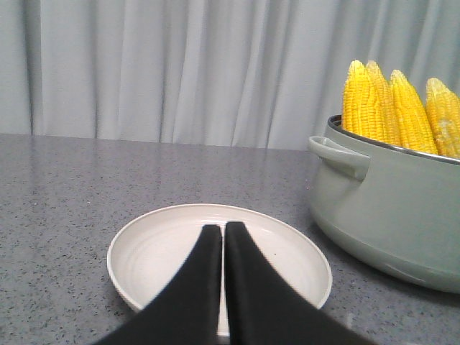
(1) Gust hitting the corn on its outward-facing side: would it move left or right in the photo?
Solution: left
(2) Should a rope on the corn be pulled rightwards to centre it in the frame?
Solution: no
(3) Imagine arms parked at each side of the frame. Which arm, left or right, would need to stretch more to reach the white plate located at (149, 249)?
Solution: right
